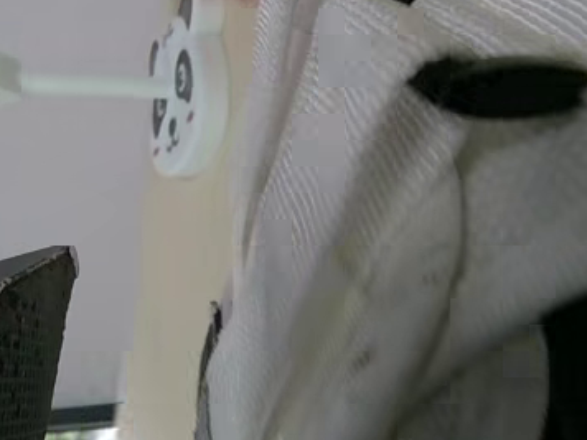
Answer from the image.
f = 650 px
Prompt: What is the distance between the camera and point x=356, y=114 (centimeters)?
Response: 7.2 cm or so.

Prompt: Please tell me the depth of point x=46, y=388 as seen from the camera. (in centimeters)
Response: Close to 8.5 cm.

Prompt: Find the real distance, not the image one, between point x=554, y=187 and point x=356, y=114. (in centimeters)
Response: About 2.2 cm, straight-line.

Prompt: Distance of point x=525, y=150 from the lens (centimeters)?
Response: I'd say 6.9 cm.

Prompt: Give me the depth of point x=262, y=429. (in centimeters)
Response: 7.5 cm from the camera.

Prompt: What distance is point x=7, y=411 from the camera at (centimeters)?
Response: Point x=7, y=411 sits about 7.2 cm away.

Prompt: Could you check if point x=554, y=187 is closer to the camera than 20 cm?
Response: yes

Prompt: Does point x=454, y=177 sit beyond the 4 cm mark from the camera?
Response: yes

